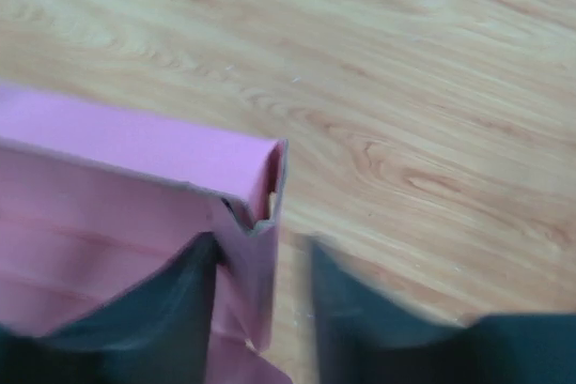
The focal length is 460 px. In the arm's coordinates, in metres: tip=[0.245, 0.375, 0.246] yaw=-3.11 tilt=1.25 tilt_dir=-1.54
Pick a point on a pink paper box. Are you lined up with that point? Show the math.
Pink paper box: pixel (91, 183)
Going straight down, the gripper lands at: (243, 247)
Gap right in the picture ≈ -0.049 m
Gap up in the picture ≈ 0.019 m
Picture right, in the arm's axes = (cos(yaw), sin(yaw)) = (cos(-3.11), sin(-3.11)) = (-1.000, -0.032)
Picture up, in the arm's axes = (-sin(yaw), cos(yaw)) = (0.032, -1.000)
Move = gap right × picture right + gap up × picture up = -0.049 × (-1.000, -0.032) + 0.019 × (0.032, -1.000) = (0.050, -0.017) m
Goal = tip + move = (0.245, 0.375) + (0.050, -0.017) = (0.295, 0.358) m
Length of the move = √(0.050² + (-0.017)²) = 0.053 m
Lined up (within 0.02 m)? 0.053 ≥ 0.02, so no
